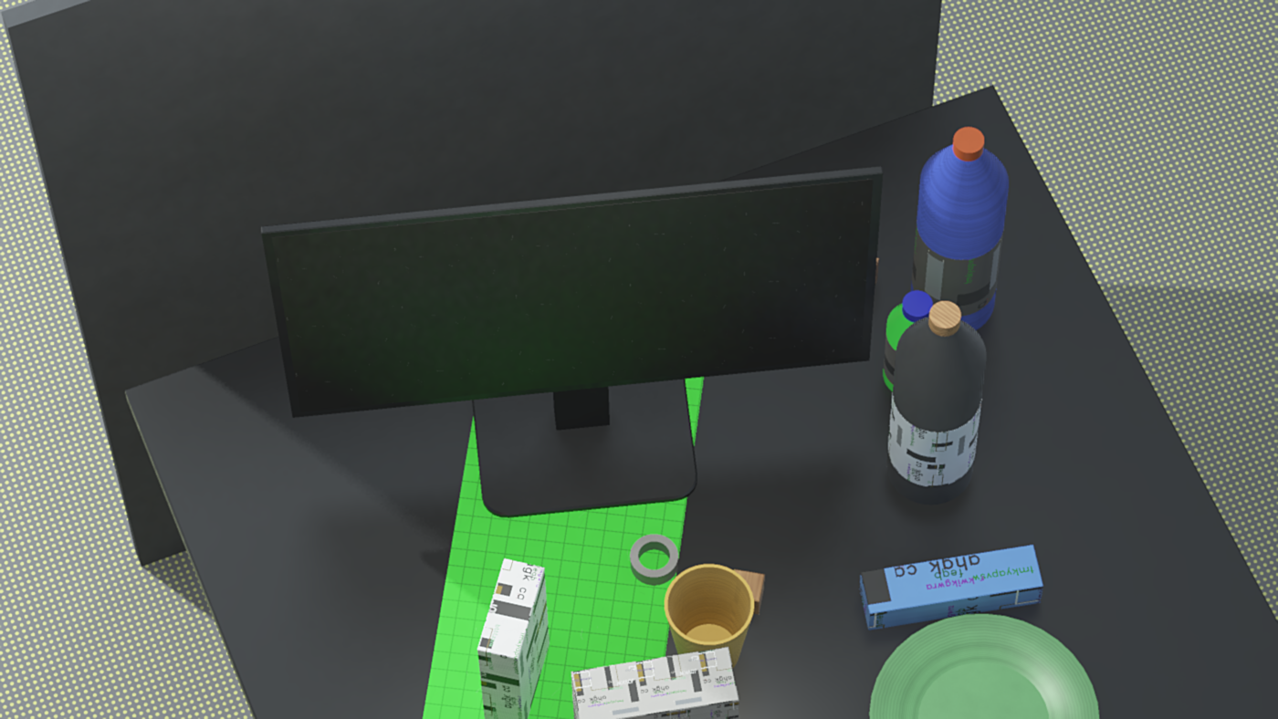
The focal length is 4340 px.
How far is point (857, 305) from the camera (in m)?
4.25
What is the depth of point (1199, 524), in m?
4.39
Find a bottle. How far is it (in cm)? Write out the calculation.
Location: (936, 407)
Edge pixels: (892, 398), (980, 407)
Size in pixels = sqrt((980 - 892)^2 + (407 - 398)^2) = 88 px
True size: about 8.7 cm
Distance = focal length * true size / size in pixels = 4340 * 8.7 / 88 = 429.1 cm
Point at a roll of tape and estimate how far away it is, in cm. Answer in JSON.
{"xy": [654, 545], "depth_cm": 436.6}
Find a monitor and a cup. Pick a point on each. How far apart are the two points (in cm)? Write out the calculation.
Monitor: pixel (577, 320), depth: about 422.0 cm
Cup: pixel (709, 609), depth: about 431.2 cm
Offset in the image plane: about 31.5 cm
Depth offset = 431.2 - 422.0 = 9.2 cm
Total distance = sqrt(offset in the image plane^2 + depth offset^2) = sqrt(31.5^2 + 9.2^2) = 32.8 cm
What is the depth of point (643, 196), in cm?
403.3
